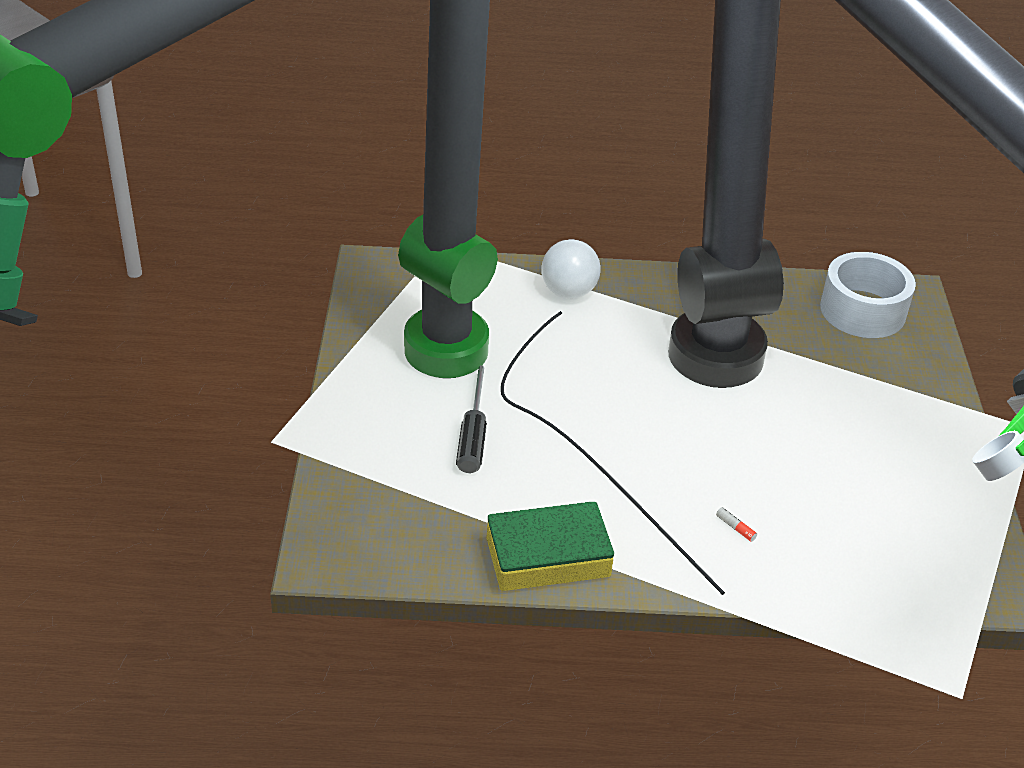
- From where the camera stands, is the spot at pixel <177, 120> or the sponge at <549, 545> closer?
- the sponge at <549, 545>
- From where the camera stands, is the spot at pixel <409, 325> or the spot at pixel <937, 154> closer?
- the spot at pixel <409, 325>
- From where the camera stands, is the spot at pixel <1016, 45> or the spot at pixel <578, 535> closer?
- the spot at pixel <578, 535>
- How far is the sponge at <549, 545> located from the spot at pixel <1016, 45>? Roughly is fine. Spell it out.
- ten feet
- What's the depth of the battery at <736, 524> in this frame? Roughly is fine. Spell it out.
- four feet
- What's the range from the camera to the spot at pixel <675, 546>? Roughly is fine. Spell it out.
- four feet
